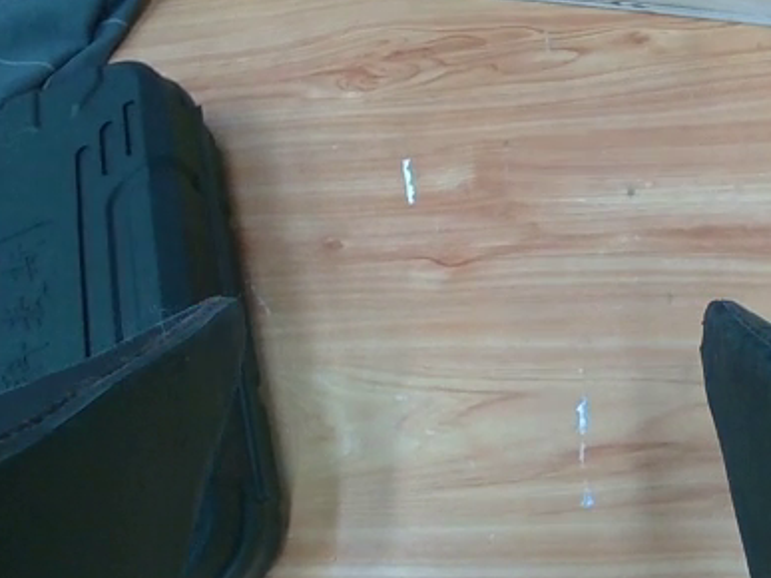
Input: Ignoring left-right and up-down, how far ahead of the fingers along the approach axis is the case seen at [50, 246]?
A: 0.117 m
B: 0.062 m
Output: A
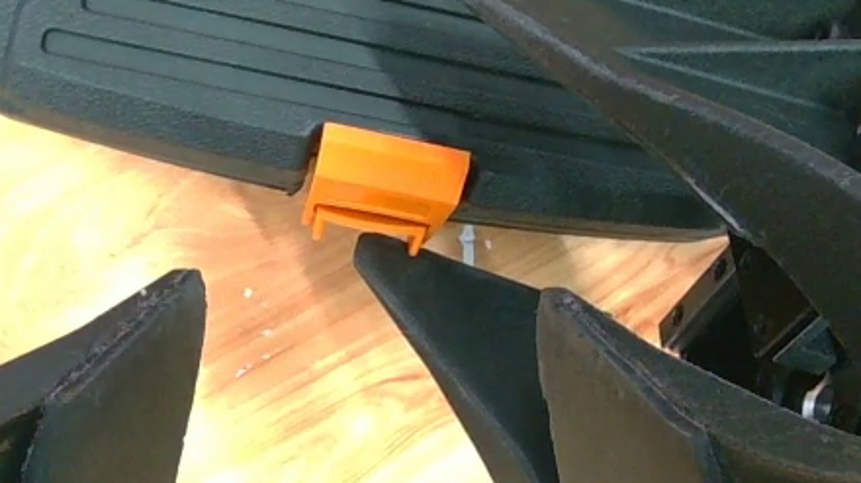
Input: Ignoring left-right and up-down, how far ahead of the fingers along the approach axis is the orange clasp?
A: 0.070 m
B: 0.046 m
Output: B
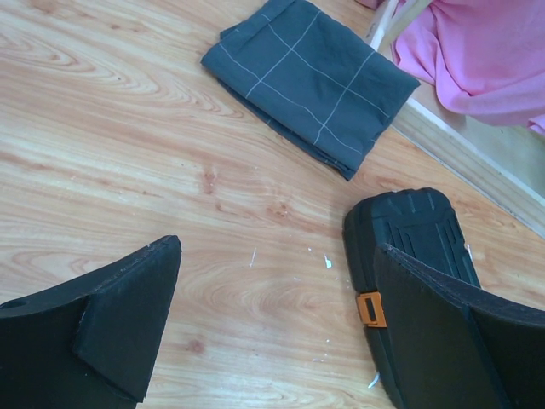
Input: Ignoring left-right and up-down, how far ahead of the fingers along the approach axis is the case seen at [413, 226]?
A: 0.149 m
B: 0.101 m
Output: A
